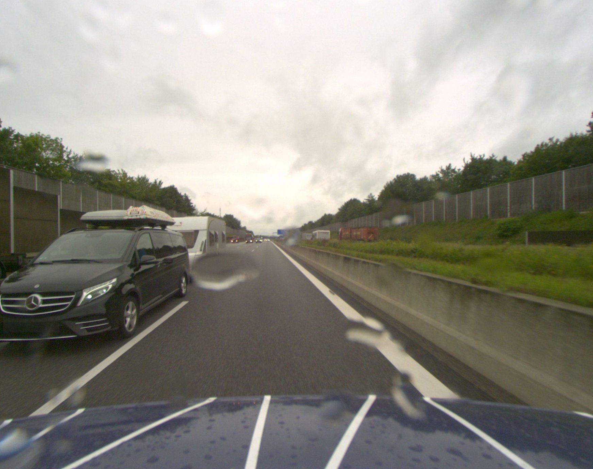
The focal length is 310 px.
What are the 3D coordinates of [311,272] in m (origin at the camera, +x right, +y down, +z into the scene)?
(0.56, 1.76, 14.37)

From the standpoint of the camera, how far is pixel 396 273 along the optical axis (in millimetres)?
6479

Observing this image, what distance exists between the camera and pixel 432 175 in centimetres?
7253

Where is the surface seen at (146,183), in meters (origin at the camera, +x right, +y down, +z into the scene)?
(-34.23, -11.50, 67.11)

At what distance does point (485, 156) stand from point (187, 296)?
62.2m

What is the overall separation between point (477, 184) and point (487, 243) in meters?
19.6

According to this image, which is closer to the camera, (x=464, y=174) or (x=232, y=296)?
(x=232, y=296)

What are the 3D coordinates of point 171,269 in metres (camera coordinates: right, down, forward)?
(-2.42, 0.68, 5.73)

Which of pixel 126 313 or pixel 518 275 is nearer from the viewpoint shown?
pixel 126 313

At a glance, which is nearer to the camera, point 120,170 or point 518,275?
point 518,275

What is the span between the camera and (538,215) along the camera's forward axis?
131ft

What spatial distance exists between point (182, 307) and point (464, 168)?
71480 millimetres

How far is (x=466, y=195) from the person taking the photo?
56230mm

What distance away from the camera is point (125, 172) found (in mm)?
57219

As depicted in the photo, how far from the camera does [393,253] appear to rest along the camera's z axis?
10.5 m

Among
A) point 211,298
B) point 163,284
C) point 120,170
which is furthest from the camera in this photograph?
point 120,170

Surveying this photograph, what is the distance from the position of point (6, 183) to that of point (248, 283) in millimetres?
17672

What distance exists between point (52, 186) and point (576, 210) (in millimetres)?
59769

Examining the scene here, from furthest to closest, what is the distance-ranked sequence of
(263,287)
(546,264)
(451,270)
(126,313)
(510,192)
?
(510,192), (263,287), (451,270), (546,264), (126,313)

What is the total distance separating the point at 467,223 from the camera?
53480 mm

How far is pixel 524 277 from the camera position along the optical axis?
5336 mm

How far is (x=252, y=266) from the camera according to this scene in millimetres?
17608

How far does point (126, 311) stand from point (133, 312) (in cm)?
33
